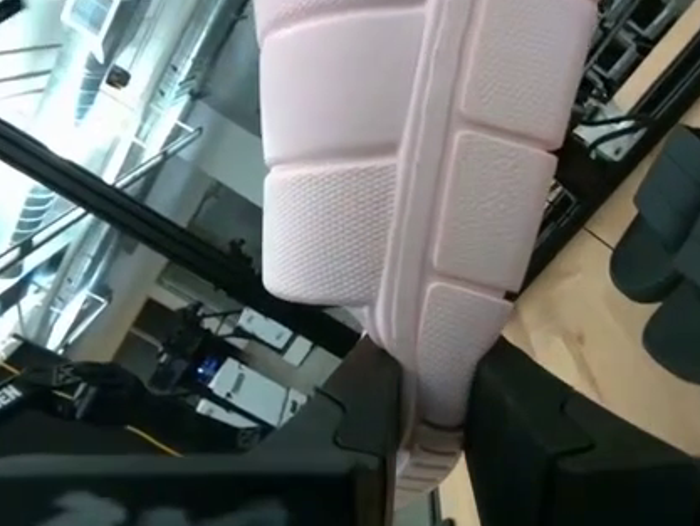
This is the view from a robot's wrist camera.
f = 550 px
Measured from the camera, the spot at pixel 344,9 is 8 cm away.
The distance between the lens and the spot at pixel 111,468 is 4 cm.
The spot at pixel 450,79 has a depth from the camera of 8 cm.
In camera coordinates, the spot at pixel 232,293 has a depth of 71 cm.
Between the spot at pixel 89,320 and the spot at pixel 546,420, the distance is 493 cm.
